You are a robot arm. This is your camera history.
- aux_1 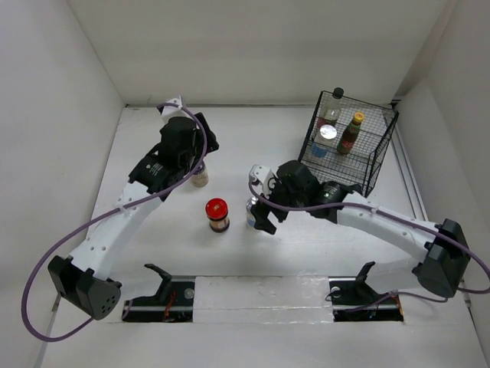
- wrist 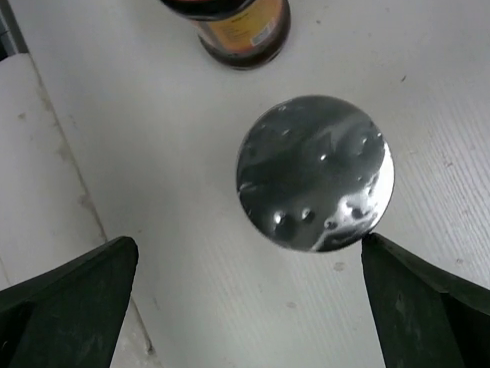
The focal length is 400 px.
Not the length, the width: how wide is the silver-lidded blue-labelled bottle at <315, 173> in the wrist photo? 5.7 centimeters
